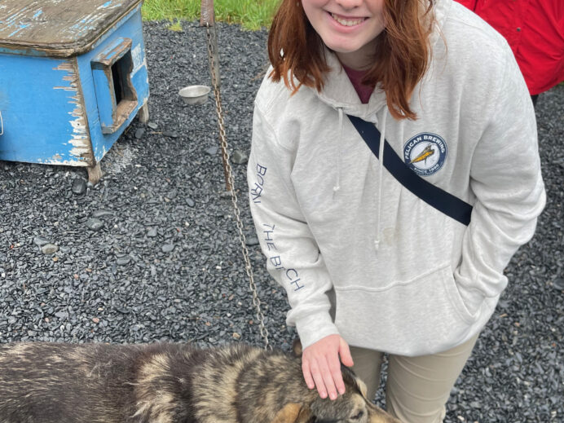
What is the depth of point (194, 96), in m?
5.605
